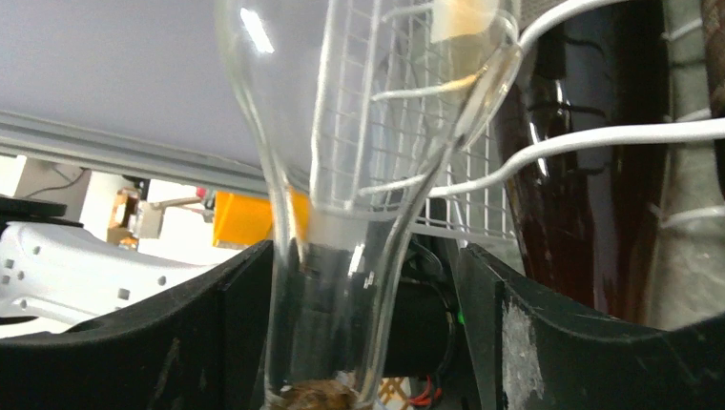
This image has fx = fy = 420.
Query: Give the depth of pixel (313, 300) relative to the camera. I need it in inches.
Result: Maybe 4.4 inches.
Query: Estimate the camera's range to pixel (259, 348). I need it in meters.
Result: 0.130 meters, roughly.
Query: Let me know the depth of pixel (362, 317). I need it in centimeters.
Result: The camera is 11.6 centimeters from pixel (362, 317).
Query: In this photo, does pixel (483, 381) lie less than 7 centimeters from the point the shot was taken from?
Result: No
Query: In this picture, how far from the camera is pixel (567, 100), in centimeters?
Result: It's roughly 16.3 centimeters from the lens.
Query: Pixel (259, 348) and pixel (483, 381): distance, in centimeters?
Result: I get 6.8 centimeters.
